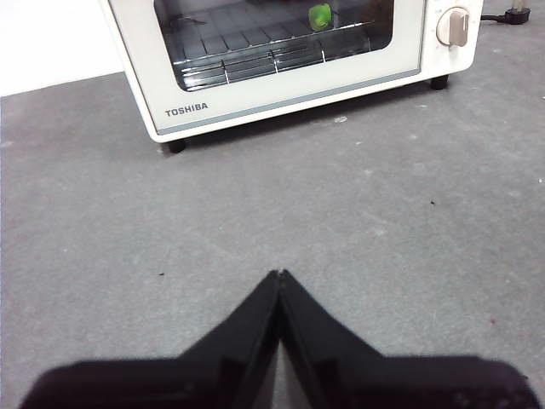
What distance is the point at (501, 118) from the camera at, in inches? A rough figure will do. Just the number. 16
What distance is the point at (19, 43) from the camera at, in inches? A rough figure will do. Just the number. 24
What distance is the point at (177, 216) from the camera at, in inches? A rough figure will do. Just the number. 13
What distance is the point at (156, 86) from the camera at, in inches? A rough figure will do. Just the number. 14
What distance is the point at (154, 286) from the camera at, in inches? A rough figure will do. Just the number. 11
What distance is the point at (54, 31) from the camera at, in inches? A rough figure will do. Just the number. 25
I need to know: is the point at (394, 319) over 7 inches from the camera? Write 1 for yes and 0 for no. 1
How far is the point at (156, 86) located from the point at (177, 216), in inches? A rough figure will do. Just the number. 5
